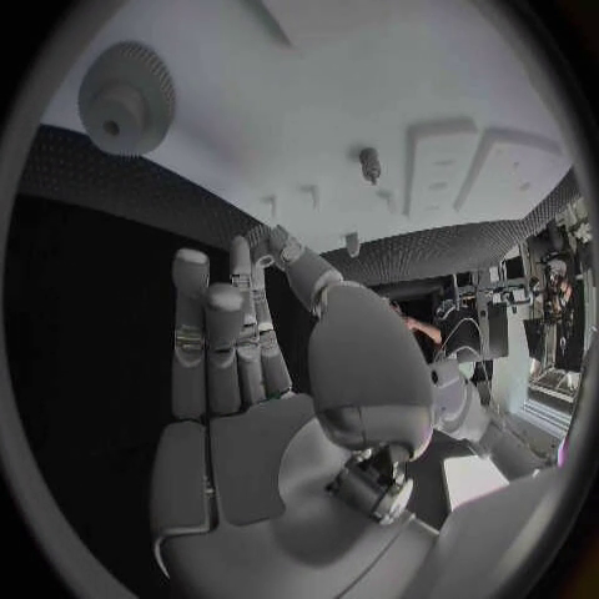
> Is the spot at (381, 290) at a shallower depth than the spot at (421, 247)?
no
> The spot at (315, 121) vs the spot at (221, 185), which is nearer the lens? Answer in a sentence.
Of the spot at (221, 185) and the spot at (315, 121), the one nearer the lens is the spot at (315, 121).
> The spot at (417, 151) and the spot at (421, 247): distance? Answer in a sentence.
From the spot at (417, 151) to the spot at (421, 247) it is 25.1 cm.
